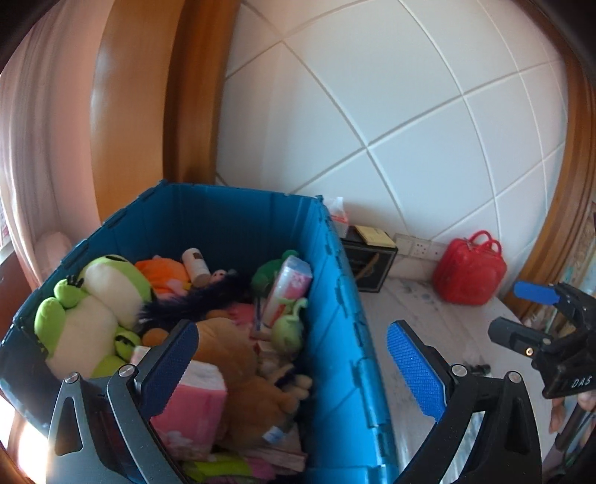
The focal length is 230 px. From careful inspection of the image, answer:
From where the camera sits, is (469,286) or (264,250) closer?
(264,250)

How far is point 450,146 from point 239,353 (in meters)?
0.818

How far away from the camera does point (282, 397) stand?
0.233 metres

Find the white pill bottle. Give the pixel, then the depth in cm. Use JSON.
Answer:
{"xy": [196, 263], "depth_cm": 44.0}

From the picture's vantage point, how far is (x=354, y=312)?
225 millimetres

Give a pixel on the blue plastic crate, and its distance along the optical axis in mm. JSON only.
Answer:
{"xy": [335, 298], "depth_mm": 266}

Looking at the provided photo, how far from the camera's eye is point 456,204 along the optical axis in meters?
0.677

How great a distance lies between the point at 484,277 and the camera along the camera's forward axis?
63.5 centimetres

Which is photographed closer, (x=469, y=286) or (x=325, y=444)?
(x=325, y=444)

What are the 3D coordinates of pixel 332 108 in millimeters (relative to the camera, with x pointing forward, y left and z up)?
(550, -110, 410)

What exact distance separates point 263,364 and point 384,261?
0.498 meters

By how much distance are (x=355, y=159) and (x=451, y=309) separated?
0.657 m

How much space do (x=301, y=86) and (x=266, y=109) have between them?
4.74 inches

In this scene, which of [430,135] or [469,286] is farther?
[469,286]

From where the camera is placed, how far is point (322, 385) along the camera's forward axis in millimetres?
242

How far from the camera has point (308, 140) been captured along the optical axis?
605 mm

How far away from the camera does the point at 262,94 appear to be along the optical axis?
530mm

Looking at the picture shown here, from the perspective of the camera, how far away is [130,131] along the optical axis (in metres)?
0.434

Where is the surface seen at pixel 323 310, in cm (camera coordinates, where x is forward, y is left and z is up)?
(30.4, -4.1, -7.7)
